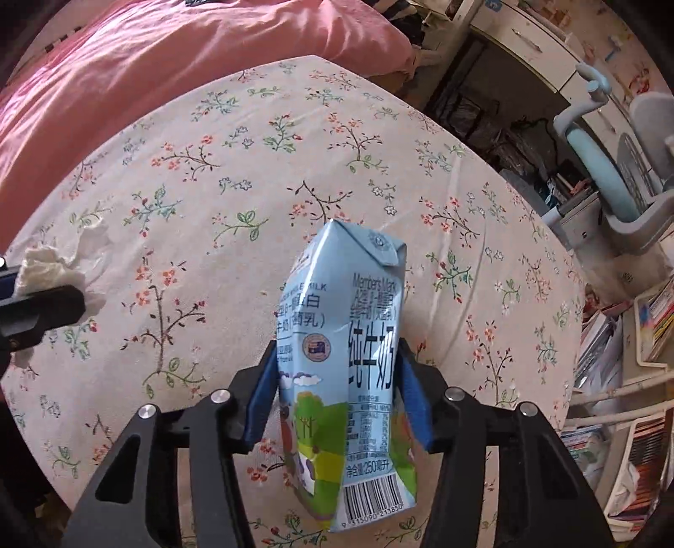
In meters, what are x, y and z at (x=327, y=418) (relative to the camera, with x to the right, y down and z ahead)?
(-0.003, 0.048, 0.083)

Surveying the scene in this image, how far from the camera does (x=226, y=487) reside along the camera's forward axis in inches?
1.63

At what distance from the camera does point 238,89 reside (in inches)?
7.56

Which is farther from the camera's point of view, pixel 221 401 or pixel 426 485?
pixel 426 485

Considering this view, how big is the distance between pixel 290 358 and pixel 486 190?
0.25 meters

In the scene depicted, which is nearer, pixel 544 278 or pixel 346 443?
pixel 346 443

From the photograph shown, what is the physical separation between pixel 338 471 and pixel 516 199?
31.5 cm

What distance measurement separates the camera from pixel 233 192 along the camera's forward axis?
152 mm

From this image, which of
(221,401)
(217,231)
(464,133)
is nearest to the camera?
(221,401)

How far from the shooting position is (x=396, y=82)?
50.5cm

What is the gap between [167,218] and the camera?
0.13 meters

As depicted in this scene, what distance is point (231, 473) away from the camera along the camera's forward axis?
0.161ft

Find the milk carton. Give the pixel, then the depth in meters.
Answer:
(344, 370), 0.091 meters

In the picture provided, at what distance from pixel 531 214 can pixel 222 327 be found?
13.01 inches

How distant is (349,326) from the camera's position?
96mm

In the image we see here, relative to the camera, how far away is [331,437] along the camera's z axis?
0.08m

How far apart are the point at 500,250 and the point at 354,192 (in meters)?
0.14

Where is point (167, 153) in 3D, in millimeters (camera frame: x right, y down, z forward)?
(-130, -99, 149)
